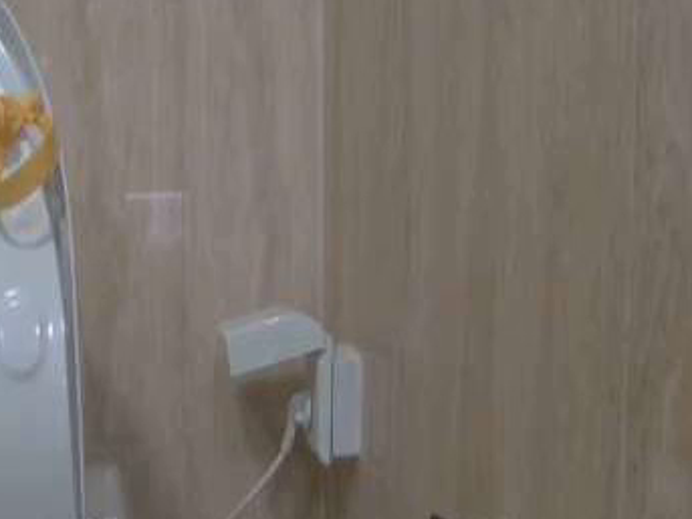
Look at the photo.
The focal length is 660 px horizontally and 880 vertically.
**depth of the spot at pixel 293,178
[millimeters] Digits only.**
799

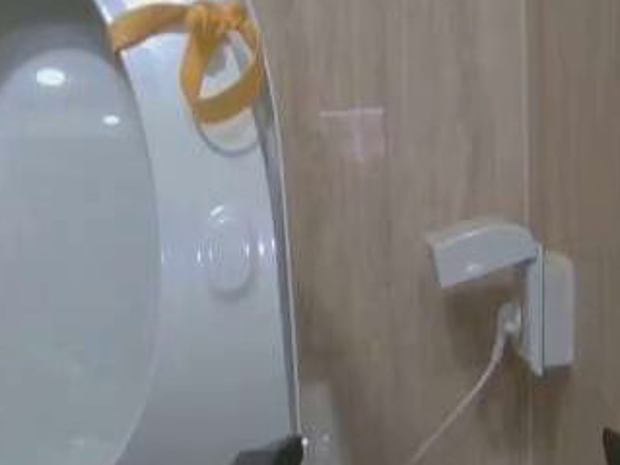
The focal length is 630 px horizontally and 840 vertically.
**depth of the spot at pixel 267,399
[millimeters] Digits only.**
423

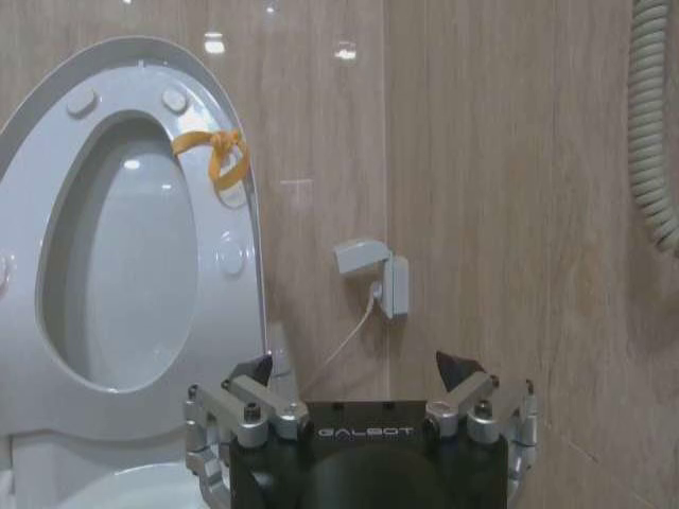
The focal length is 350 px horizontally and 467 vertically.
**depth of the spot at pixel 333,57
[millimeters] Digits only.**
788

